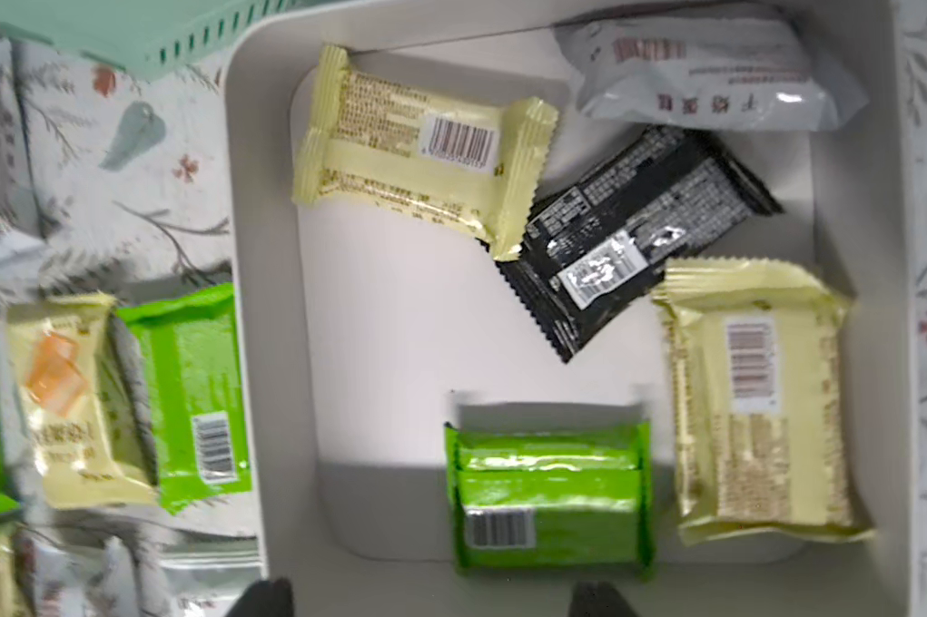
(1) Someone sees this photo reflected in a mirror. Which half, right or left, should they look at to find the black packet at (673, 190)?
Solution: left
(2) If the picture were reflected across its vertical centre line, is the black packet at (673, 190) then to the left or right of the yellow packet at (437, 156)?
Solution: left
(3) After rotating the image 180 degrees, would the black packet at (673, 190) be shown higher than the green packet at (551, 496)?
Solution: no
